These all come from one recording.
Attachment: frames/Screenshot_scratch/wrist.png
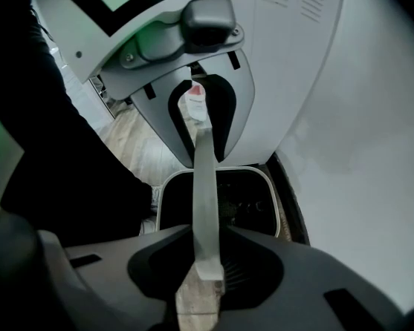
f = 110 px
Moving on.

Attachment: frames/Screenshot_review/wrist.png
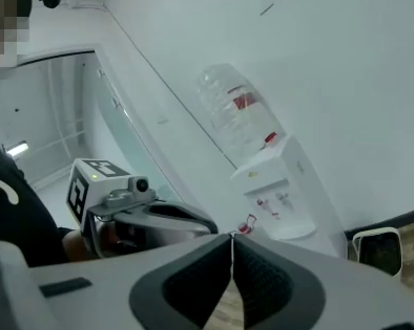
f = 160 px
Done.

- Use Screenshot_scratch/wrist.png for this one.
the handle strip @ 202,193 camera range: 10cm
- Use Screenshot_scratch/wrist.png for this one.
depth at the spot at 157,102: 8cm
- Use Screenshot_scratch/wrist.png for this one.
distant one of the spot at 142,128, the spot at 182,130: The spot at 142,128
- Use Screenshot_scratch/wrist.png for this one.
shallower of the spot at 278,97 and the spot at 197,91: The spot at 278,97
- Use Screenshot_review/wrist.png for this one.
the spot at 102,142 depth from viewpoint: 236cm
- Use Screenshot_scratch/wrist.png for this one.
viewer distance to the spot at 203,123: 73cm
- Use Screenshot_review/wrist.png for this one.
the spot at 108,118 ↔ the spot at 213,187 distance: 141cm
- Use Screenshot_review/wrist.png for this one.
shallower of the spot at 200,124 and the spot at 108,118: The spot at 200,124
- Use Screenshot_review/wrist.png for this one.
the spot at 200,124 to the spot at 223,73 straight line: 46cm
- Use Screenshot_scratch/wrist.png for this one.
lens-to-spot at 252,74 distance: 20cm
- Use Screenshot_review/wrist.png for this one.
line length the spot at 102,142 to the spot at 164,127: 175cm
